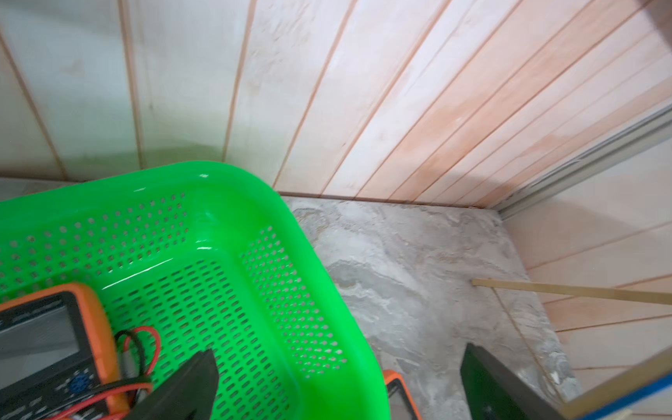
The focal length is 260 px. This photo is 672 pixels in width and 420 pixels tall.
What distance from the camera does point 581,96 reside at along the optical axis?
34.9 cm

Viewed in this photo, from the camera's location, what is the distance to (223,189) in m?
0.23

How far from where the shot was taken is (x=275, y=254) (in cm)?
24.0

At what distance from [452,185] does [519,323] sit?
261mm

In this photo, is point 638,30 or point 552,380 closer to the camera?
point 638,30

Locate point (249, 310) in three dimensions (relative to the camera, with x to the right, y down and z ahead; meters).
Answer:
(-0.088, 0.095, 0.268)

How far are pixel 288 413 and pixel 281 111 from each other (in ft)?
0.89

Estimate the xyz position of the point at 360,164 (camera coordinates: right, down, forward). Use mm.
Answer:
(33, -58, 358)

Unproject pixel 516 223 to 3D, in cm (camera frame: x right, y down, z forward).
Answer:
(42.1, 2.9, 60.4)

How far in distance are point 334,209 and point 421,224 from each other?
173 millimetres

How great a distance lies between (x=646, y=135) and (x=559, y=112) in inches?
8.28

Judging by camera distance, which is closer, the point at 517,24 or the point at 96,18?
the point at 96,18

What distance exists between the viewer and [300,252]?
0.22 m

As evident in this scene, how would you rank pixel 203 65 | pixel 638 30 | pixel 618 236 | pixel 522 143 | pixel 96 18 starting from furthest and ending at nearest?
pixel 618 236, pixel 522 143, pixel 638 30, pixel 203 65, pixel 96 18

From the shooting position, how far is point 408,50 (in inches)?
9.24

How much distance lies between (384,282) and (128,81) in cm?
33.6

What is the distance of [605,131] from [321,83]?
51.0 centimetres

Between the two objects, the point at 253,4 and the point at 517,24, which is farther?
the point at 517,24

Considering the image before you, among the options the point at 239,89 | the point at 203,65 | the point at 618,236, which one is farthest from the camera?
the point at 618,236

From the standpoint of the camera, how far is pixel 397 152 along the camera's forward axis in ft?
1.17

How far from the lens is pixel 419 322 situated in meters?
0.37

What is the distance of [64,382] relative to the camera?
164 mm

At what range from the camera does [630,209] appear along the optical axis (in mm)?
461
